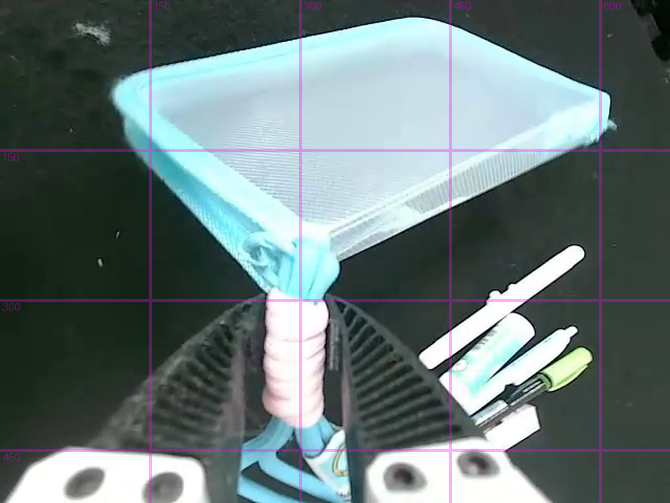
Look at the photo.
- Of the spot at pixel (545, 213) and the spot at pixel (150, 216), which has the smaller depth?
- The spot at pixel (150, 216)
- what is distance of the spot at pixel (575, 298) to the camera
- 332 millimetres
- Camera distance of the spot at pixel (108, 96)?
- 244 millimetres
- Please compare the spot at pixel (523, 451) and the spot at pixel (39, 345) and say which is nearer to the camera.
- The spot at pixel (39, 345)
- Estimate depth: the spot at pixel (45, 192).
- 231 millimetres
